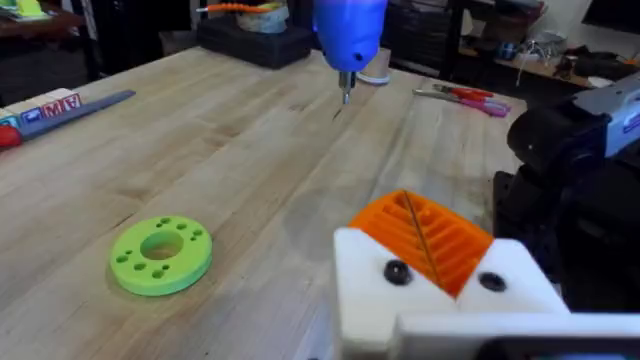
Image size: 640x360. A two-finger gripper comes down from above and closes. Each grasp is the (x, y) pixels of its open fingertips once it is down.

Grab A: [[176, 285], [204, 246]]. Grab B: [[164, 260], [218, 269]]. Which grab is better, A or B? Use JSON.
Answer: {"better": "B", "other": "too_narrow"}

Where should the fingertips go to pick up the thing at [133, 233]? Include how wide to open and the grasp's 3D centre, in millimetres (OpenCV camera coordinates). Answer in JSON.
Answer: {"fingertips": [[164, 257], [209, 286]], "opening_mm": 58, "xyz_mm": [-122, 82, 339]}

